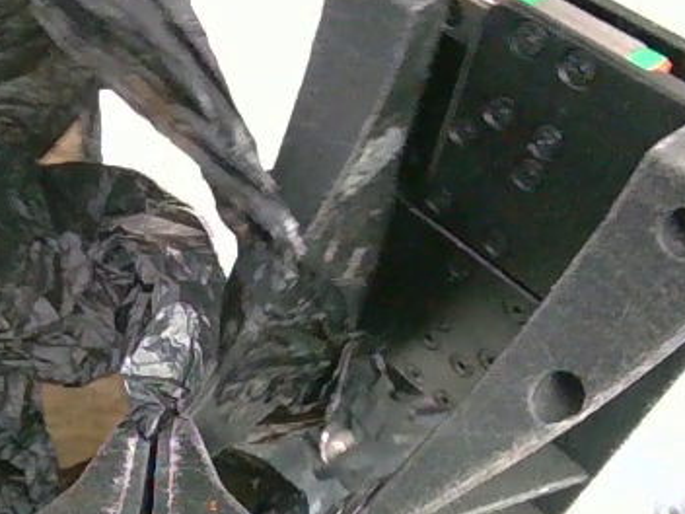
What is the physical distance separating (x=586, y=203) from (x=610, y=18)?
0.031 m

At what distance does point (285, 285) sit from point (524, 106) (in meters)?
0.055

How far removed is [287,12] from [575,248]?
1.394 ft

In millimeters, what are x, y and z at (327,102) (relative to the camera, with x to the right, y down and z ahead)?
(-4, -29, 165)

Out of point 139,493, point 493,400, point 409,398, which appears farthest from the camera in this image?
point 409,398

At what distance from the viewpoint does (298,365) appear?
7.62 inches

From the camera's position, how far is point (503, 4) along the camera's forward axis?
0.155 m

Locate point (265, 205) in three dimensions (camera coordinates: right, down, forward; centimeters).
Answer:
(-1.5, -1.0, 16.5)

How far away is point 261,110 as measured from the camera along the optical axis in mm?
527

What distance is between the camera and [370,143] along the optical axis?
0.163 metres

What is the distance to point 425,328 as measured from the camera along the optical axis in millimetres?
201

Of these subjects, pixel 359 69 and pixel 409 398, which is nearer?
pixel 359 69

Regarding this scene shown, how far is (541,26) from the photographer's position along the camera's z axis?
5.97 inches

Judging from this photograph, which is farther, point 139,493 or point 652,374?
point 652,374

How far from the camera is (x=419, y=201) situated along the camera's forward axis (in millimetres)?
186

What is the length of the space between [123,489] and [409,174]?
0.104m

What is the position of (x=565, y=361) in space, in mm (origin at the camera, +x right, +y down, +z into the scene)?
(36, 18, 147)

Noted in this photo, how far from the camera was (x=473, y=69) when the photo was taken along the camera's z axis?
0.164 metres

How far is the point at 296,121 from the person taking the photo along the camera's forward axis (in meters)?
0.169

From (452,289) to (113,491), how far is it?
108 mm

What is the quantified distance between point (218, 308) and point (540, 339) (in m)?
0.063

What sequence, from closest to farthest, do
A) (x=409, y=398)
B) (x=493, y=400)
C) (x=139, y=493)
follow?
(x=139, y=493), (x=493, y=400), (x=409, y=398)

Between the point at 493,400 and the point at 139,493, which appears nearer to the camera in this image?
the point at 139,493
